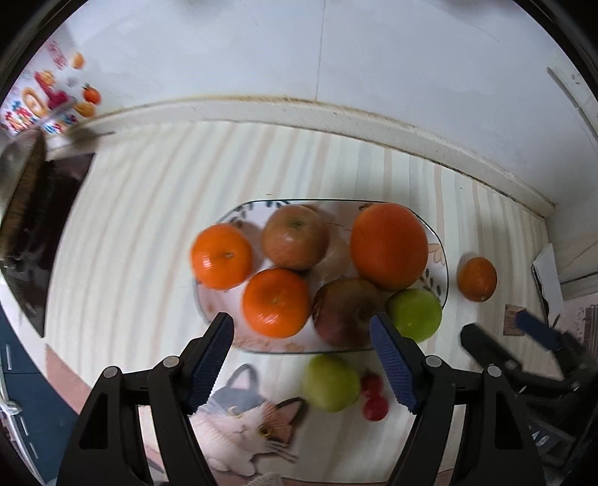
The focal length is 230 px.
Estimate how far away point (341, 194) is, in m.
0.28
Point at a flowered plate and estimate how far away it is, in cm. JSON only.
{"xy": [339, 213], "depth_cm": 25.0}
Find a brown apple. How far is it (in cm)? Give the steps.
Location: (295, 238)
Edges: (263, 230), (328, 244)
Size in pixels = sqrt((328 - 263)^2 + (244 - 230)^2) = 66 px
Physical size: about 5.9 cm
Depth = focal length * physical size / size in pixels = 230 * 5.9 / 66 = 20.6 cm
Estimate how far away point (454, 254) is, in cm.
26.2
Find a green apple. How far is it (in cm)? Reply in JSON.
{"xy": [331, 383], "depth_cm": 17.7}
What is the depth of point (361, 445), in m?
0.20
